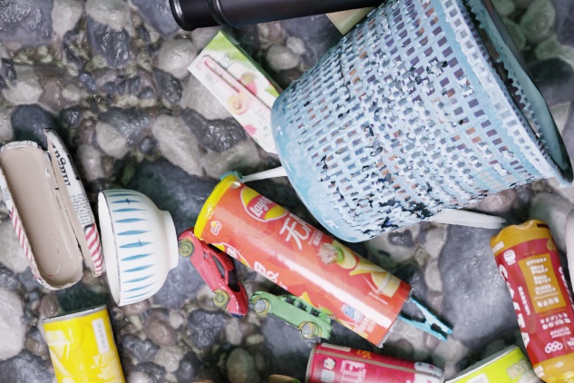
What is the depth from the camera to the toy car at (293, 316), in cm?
84.4
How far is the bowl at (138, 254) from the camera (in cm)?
84.0
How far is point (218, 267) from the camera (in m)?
0.84
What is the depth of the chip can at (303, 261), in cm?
81.8
